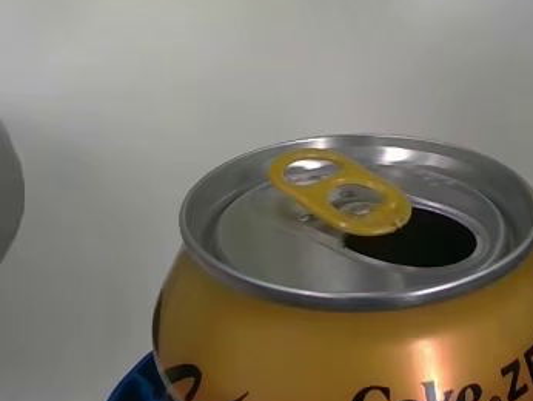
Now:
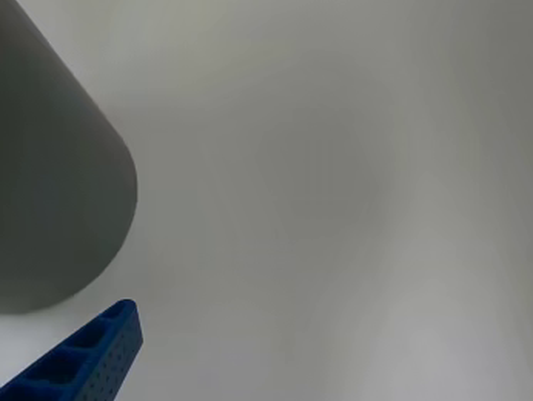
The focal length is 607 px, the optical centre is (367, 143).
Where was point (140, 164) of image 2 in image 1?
[32, 203]
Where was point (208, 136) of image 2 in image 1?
[120, 198]
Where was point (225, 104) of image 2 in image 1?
[151, 168]
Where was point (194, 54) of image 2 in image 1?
[138, 100]
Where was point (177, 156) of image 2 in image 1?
[77, 209]
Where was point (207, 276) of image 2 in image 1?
[61, 360]
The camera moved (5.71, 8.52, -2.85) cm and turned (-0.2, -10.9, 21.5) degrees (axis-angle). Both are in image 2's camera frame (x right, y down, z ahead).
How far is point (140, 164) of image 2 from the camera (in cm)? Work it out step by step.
In image 1: (32, 203)
Lens distortion: small
Corrected for the turn = (32, 203) rotated by (0.2, 10.9, -21.5) degrees = (208, 286)
Disparity in y = 286 - 164 = 122 px
Pixels from centre = 286 - 143 = 143 px
Depth = (focal length × move down - pixels from centre × move ahead) / disparity = (607 × 8.52 - 143 × (-2.85)) / 122 = (5171.64 - (-407.55)) / 122 = 5579.19 / 122 = 45.7 cm
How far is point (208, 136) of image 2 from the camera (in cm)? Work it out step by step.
In image 1: (120, 198)
Lens distortion: small
Corrected for the turn = (120, 198) rotated by (0.2, 10.9, -21.5) degrees = (278, 255)
Disparity in y = 255 - 136 = 119 px
Pixels from centre = 255 - 143 = 112 px
Depth = (focal length × move down - pixels from centre × move ahead) / disparity = (607 × 8.52 - 112 × (-2.85)) / 119 = (5171.64 - (-319.2)) / 119 = 5490.84 / 119 = 46.1 cm
